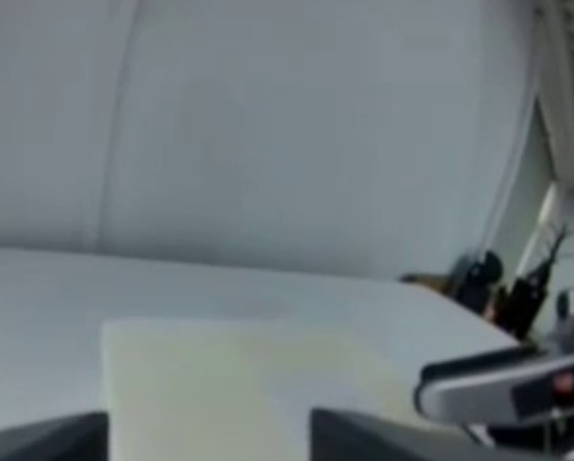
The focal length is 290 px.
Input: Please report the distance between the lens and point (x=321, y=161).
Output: About 66.9 cm
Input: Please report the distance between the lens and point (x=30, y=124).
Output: About 31.1 cm
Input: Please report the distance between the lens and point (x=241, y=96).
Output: About 50.9 cm
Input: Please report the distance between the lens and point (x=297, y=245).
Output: About 70.9 cm
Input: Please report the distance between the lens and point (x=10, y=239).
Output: About 33.0 cm
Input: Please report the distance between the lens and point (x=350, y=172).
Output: About 74.1 cm
